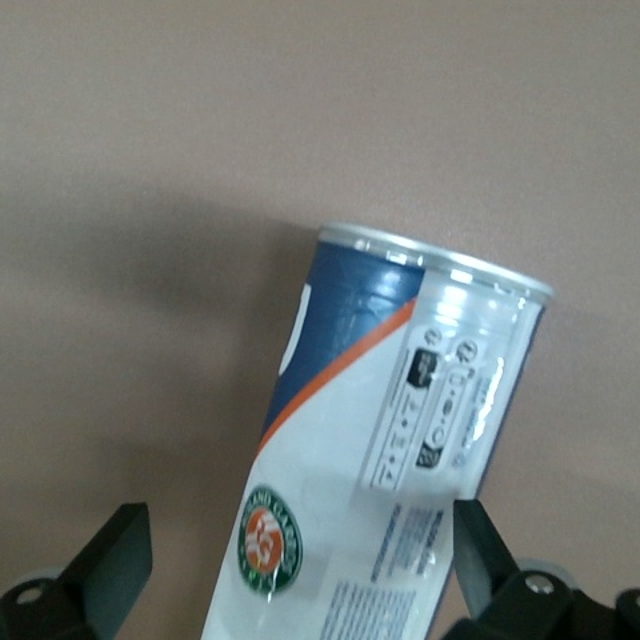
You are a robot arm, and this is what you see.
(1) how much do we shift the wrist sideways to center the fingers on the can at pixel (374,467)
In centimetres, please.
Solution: 2.0 centimeters to the right
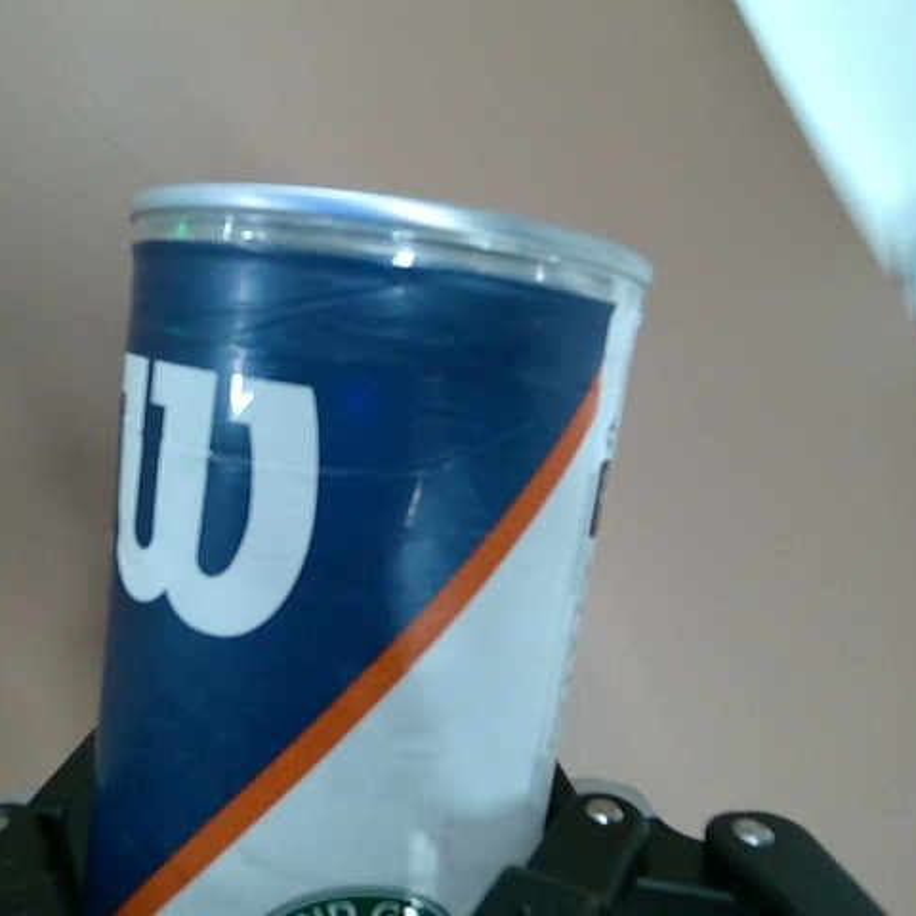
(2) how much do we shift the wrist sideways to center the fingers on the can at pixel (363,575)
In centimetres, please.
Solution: 1.0 centimeters to the right
